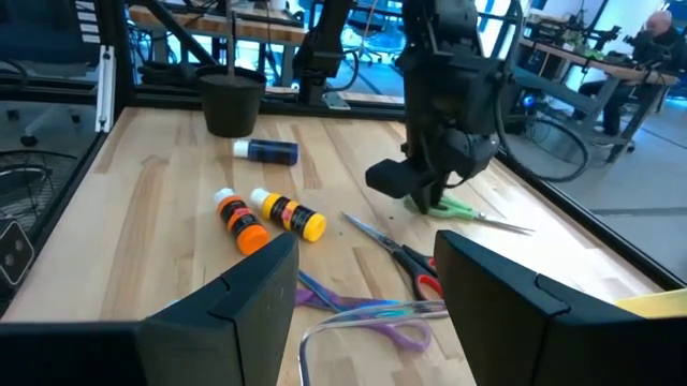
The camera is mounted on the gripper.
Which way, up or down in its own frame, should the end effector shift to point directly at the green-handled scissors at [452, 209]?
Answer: down
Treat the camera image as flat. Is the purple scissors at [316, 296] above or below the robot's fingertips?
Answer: below
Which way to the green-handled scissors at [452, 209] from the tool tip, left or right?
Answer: right
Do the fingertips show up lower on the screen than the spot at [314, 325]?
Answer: no
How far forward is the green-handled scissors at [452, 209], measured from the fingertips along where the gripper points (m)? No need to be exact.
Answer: roughly 0.39 meters
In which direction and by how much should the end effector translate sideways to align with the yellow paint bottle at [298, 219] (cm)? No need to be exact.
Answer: left 6 centimeters
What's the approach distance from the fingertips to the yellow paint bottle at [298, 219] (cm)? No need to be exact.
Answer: roughly 28 centimeters
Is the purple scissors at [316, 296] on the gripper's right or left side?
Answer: left
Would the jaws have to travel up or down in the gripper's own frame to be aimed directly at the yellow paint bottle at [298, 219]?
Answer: down
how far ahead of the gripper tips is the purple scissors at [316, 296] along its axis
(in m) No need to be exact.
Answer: roughly 0.20 meters
